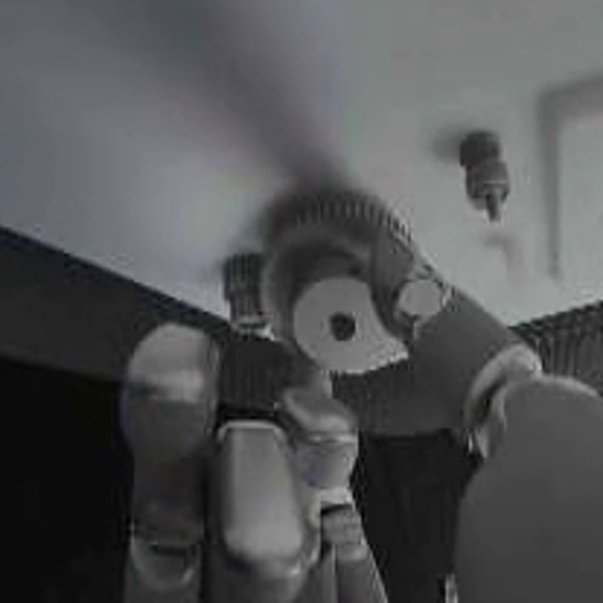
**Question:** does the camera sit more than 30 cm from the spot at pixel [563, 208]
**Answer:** No.

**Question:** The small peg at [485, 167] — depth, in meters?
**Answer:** 0.105 m.

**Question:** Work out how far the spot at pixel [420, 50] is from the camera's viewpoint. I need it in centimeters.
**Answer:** 8.8 cm.

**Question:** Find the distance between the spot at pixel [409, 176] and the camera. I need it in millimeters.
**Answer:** 126 mm.

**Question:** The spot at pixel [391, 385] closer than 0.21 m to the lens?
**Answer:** No.

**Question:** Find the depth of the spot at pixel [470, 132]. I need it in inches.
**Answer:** 4.3 in.

